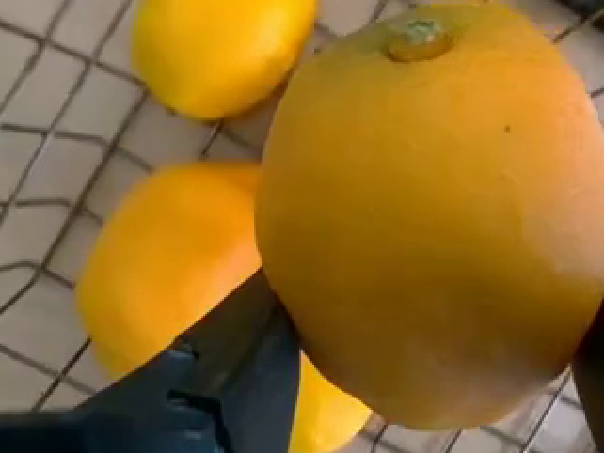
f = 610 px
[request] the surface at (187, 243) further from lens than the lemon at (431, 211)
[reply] Yes.
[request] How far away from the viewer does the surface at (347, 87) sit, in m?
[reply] 0.083 m.
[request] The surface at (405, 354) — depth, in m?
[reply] 0.087 m.
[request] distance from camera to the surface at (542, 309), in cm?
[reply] 8.0 cm.
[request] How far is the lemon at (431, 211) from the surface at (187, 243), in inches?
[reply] 4.7 in.
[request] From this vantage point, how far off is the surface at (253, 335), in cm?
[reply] 7.8 cm.
